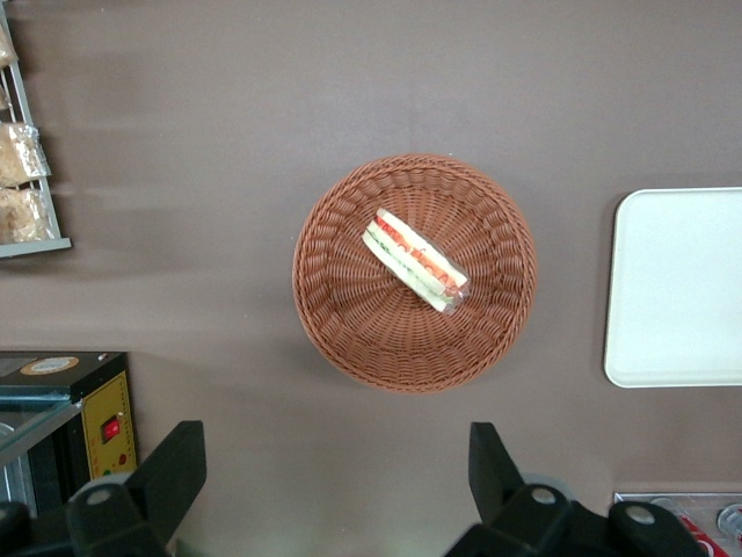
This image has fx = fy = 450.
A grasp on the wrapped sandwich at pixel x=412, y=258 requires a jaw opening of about 0.053 meters.
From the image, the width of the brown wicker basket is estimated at 0.290 meters.
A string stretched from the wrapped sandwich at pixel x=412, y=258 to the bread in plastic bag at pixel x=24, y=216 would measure 0.482 meters.
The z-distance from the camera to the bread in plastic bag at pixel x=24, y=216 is 0.555 meters.
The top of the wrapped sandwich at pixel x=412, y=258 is 0.123 meters above the work surface.
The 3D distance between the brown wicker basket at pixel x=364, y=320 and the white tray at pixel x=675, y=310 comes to 0.415 meters.
